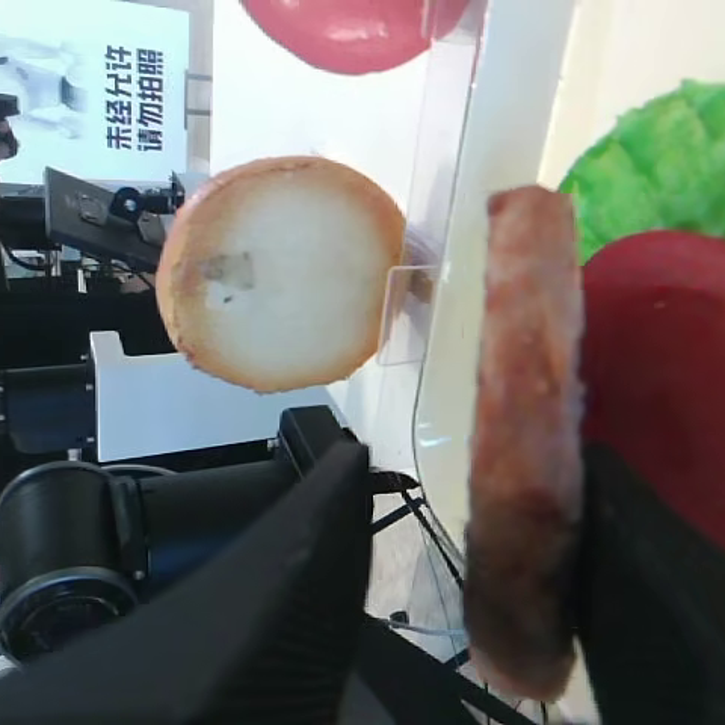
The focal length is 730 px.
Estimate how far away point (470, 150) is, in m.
0.228
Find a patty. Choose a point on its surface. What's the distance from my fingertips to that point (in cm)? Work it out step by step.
Where the fingertips would meet: pixel (465, 490), depth ≈ 12.2 cm
Patty: pixel (524, 438), depth ≈ 10.5 cm
Ahead = object depth − fingertip depth = 10.5 − 12.2 = -1.7 cm
Right of the fingertips ≈ 0.9 cm
Down from the fingertips ≈ -1.1 cm
Straight-line distance = √(ahead² + right² + down²) = √((-1.7)² + 0.9² + (-1.1)²) = 2.2 cm
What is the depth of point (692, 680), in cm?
6.2
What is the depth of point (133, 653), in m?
0.063
